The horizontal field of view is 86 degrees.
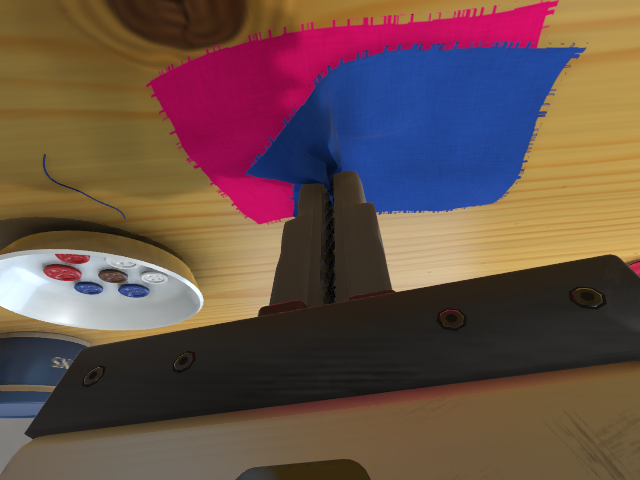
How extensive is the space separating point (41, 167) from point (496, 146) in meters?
0.20

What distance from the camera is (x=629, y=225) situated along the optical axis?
0.24 m

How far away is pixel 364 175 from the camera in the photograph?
6.54 inches

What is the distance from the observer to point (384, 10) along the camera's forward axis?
10.7 centimetres

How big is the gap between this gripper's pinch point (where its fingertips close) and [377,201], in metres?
0.04

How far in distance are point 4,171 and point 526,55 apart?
0.703ft

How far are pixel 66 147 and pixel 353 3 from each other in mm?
125

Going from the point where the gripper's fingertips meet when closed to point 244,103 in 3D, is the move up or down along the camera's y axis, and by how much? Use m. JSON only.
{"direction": "up", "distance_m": 0.032}

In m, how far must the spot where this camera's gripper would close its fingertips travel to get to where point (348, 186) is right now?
0.02

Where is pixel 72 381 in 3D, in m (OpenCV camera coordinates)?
(-0.051, 0.029, 0.071)

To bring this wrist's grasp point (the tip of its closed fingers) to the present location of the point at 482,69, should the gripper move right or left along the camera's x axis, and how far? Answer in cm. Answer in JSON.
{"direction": "right", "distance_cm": 5.2}

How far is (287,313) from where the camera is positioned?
0.228 ft

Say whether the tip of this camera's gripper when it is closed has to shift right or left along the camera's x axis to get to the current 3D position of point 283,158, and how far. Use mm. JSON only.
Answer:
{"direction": "left", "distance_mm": 18}

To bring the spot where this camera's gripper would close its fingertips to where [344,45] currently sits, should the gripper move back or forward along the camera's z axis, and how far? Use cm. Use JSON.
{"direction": "back", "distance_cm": 3.7}

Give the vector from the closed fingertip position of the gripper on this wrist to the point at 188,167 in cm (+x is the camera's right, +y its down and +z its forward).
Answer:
(-6.6, -1.3, 0.5)

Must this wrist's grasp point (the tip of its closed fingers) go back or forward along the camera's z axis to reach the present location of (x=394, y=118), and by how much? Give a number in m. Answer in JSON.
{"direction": "back", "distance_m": 0.018}

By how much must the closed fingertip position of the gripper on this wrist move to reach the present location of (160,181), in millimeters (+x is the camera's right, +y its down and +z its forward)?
(-82, -8, 11)

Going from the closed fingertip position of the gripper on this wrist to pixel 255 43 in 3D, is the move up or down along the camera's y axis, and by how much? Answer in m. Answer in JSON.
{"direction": "up", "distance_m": 0.044}

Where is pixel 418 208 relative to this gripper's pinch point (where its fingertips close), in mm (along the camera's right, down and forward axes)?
(50, 2, 43)

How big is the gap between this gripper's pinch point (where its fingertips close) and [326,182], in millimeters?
19
